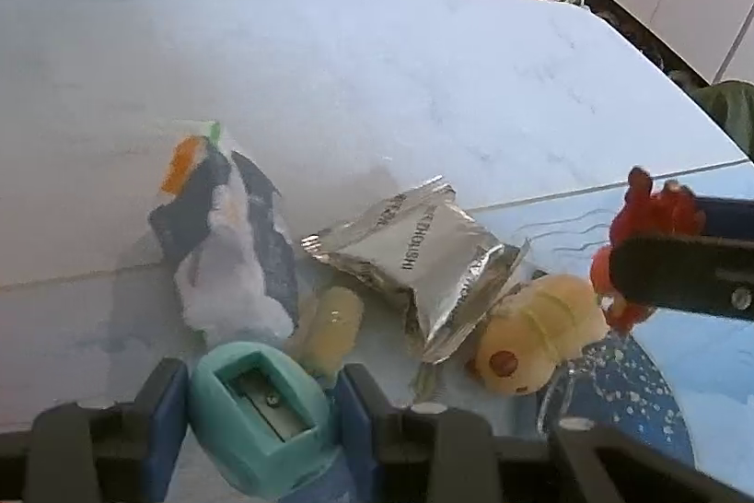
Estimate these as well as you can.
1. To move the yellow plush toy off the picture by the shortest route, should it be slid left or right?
right
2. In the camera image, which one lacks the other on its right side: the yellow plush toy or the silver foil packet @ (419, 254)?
the yellow plush toy
